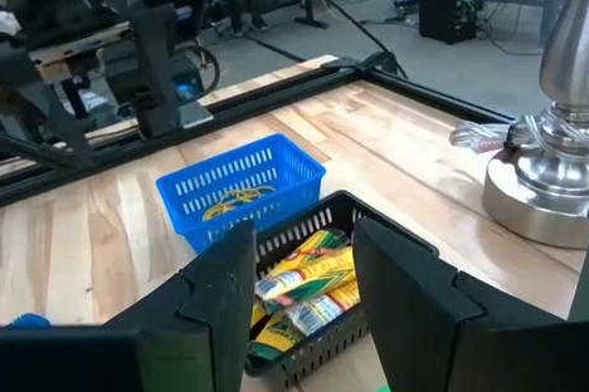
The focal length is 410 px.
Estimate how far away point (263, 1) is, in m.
4.19
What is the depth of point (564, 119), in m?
0.33
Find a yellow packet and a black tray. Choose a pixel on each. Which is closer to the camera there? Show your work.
Yellow packet: pixel (280, 337), depth ≈ 29.1 cm
Black tray: pixel (341, 209), depth ≈ 36.6 cm
Depths: 29.1 < 36.6
Answer: yellow packet
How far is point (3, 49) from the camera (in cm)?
23.8
